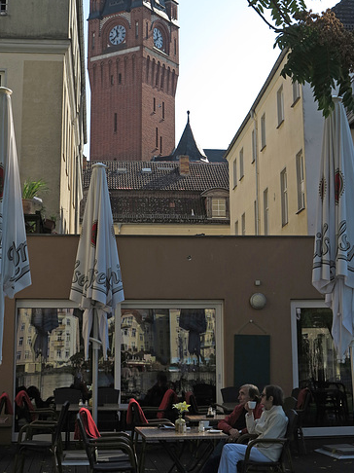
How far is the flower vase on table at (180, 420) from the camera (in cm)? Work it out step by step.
Edge pixels: (181, 402), (183, 432)
Actual size ~ 34.8 cm
Size in the image = sqrt((183 - 181)**2 + (432 - 402)**2) = 30 px
Focal length ~ 780 px
Distance from the camera = focal length * actual size / size in the image = 780 * 34.8 / 30 = 904.8 cm
